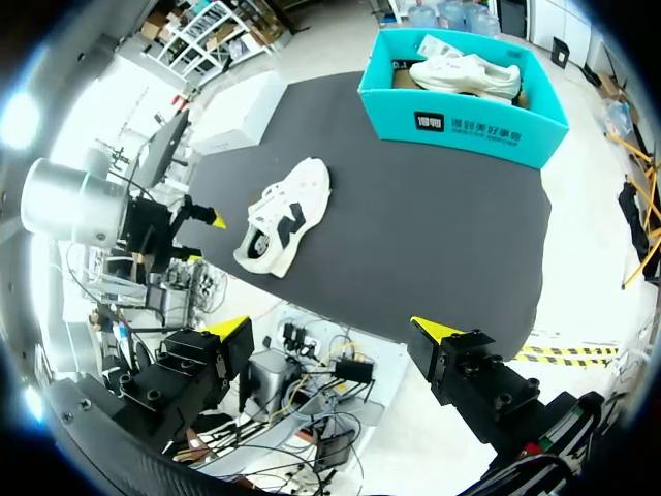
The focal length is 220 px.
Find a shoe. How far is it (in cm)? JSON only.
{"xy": [292, 206], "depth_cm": 43.8}
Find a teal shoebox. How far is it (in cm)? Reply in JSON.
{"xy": [485, 126], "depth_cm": 27.8}
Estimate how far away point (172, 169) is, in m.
2.317
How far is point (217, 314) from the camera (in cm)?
163.7
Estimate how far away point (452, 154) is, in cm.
38.8
